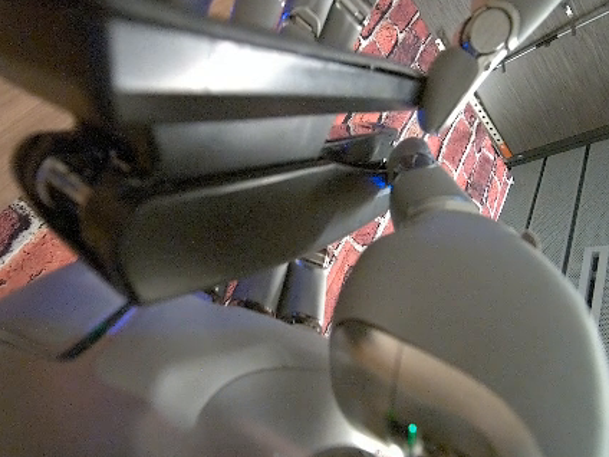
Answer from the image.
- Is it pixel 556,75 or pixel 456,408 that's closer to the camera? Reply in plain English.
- Between pixel 556,75 and pixel 456,408, the one closer to the camera is pixel 456,408.
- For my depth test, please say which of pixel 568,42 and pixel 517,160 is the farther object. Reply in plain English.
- Of the pair pixel 568,42 and pixel 517,160, the one farther out is pixel 517,160.
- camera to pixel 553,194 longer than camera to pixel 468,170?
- Yes
